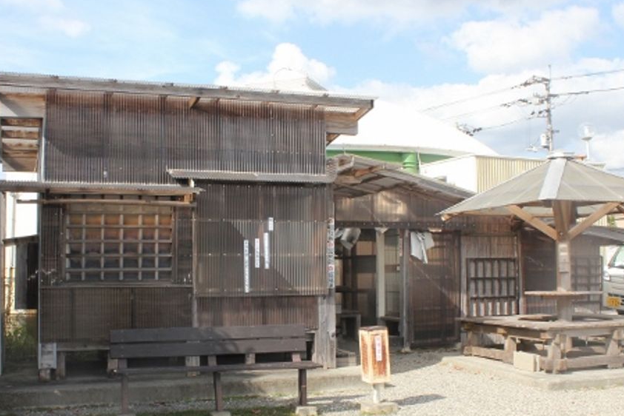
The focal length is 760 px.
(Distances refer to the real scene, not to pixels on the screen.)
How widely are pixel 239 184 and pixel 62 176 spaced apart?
219 centimetres

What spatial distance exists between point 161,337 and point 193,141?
9.73 ft

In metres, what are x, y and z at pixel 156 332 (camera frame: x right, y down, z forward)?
(-1.61, 1.29, 7.76)

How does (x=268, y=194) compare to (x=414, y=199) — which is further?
(x=414, y=199)

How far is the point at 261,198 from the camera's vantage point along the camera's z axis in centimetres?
991

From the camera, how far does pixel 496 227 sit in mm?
13908

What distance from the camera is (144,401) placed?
8.63m

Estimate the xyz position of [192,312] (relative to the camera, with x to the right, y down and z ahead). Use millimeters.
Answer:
(-1511, 1323, 9525)

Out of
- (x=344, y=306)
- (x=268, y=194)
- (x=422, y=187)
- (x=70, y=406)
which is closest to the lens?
(x=70, y=406)

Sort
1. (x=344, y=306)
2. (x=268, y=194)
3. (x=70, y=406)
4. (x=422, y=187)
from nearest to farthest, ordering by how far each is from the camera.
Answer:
(x=70, y=406)
(x=268, y=194)
(x=422, y=187)
(x=344, y=306)

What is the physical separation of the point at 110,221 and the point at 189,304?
4.68 ft

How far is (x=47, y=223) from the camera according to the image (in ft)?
29.4

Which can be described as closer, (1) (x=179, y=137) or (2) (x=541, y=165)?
(1) (x=179, y=137)

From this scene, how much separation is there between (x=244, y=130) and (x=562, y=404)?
512cm

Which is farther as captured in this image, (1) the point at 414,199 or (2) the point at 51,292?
(1) the point at 414,199

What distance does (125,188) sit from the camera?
28.4 ft

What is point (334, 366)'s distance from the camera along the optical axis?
33.2 feet

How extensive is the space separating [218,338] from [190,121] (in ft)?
10.3

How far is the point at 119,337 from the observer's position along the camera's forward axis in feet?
25.0

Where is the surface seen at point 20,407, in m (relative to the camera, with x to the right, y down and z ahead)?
(-3.19, 2.18, 8.22)

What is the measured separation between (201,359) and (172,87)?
356 centimetres

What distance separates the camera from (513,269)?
14048mm

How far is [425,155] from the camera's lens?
21462 mm
